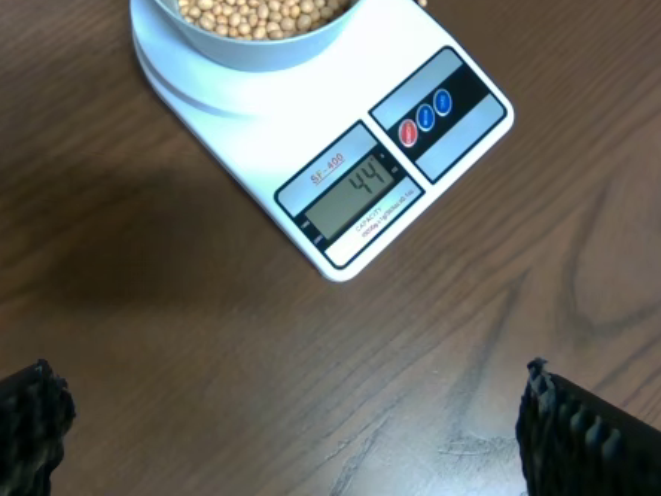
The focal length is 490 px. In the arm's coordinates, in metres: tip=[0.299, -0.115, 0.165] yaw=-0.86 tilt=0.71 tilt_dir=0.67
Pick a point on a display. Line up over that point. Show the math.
Display: at (359, 194)
Where the gripper would land: (284, 371)
Gap right in the image ≈ 0.040 m
Gap up in the image ≈ 0.094 m
Image right, in the arm's axes = (cos(yaw), sin(yaw)) = (cos(-0.86), sin(-0.86)) = (0.652, -0.758)
Image up, in the arm's axes = (-sin(yaw), cos(yaw)) = (0.758, 0.652)
Move = gap right * image right + gap up * image up = 0.040 * (0.652, -0.758) + 0.094 * (0.758, 0.652) = (0.097, 0.031) m
New position = tip + move = (0.299, -0.115) + (0.097, 0.031) = (0.396, -0.084) m
Length of the move = sqrt(0.097^2 + 0.031^2) = 0.102 m
Lined up before moving (within 0.02 m)? 0.102 >= 0.02, so no
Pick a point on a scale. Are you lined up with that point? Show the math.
Scale: at (459, 139)
Where the gripper would land: (284, 371)
Gap right in the image ≈ 0.100 m
Gap up in the image ≈ 0.129 m
Image right, in the arm's axes = (cos(yaw), sin(yaw)) = (cos(-0.86), sin(-0.86)) = (0.652, -0.758)
Image up, in the arm's axes = (-sin(yaw), cos(yaw)) = (0.758, 0.652)
Move = gap right * image right + gap up * image up = 0.100 * (0.652, -0.758) + 0.129 * (0.758, 0.652) = (0.163, 0.008) m
New position = tip + move = (0.299, -0.115) + (0.163, 0.008) = (0.462, -0.107) m
Length of the move = sqrt(0.163^2 + 0.008^2) = 0.163 m
Lined up (within 0.02 m)? 0.163 >= 0.02, so no
